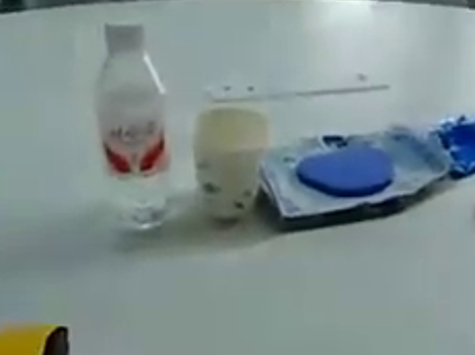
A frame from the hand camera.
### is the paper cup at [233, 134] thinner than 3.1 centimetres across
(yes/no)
no

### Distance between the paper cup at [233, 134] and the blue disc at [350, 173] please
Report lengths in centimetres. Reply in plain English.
The paper cup at [233, 134] and the blue disc at [350, 173] are 14.6 centimetres apart.

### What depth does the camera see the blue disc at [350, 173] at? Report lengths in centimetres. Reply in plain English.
Looking through the camera, the blue disc at [350, 173] is about 44.7 centimetres away.

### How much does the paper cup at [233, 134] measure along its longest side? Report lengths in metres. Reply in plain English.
Physically, the paper cup at [233, 134] is about 0.100 metres in length.

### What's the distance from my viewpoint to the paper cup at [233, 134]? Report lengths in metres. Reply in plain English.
The distance from the camera to the paper cup at [233, 134] is 0.361 metres.

